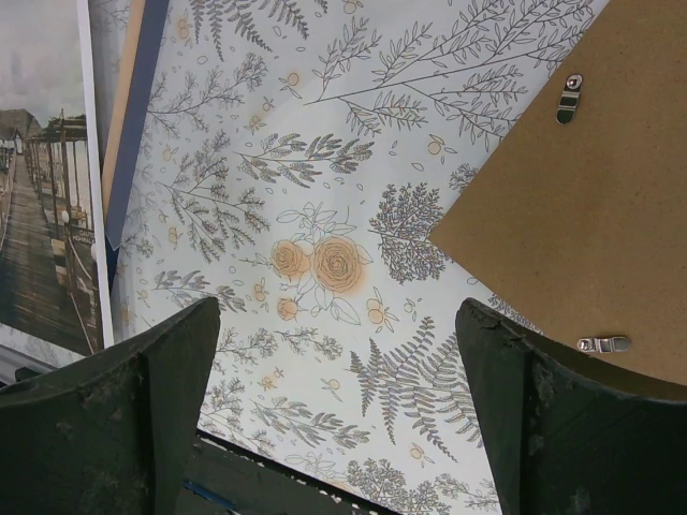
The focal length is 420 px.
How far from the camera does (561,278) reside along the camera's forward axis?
0.223 m

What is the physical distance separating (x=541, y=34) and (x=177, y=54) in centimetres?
25.6

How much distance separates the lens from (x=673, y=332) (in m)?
0.204

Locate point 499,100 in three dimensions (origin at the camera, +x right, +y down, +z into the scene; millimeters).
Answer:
(84, -84, 222)

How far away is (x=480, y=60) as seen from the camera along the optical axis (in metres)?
0.223

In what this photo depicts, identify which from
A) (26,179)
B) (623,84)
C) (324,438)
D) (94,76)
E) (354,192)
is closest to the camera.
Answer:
(623,84)

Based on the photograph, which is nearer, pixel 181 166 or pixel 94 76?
pixel 181 166

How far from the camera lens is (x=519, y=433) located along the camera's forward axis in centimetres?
9.9

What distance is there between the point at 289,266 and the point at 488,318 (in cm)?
20.6

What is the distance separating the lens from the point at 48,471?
0.064 meters

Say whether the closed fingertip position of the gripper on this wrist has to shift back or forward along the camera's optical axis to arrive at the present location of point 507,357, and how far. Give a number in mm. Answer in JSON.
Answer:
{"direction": "back", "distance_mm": 44}

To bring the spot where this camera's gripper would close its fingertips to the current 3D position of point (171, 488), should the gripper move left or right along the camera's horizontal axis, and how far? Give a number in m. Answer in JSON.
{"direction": "left", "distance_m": 0.042}

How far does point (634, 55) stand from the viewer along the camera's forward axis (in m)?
0.191

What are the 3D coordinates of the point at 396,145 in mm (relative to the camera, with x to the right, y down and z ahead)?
(33, -69, 253)

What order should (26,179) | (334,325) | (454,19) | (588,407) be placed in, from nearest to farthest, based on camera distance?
(588,407) < (454,19) < (334,325) < (26,179)

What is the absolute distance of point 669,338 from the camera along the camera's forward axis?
0.674 feet

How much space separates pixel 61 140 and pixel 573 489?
1.478 feet

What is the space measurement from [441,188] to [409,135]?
3.7cm

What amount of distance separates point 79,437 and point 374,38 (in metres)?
0.247

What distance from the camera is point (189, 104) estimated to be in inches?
12.79

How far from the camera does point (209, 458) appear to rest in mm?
393

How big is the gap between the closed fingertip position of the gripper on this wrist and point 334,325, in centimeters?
15.4

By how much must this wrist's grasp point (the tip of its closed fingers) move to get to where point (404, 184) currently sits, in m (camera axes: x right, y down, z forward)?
(0.040, -0.063, 0.107)

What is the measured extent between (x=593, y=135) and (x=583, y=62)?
35 mm

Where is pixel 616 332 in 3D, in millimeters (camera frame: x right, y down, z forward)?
(142, 38, 216)

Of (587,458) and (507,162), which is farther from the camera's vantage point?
(507,162)

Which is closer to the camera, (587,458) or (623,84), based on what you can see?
(587,458)
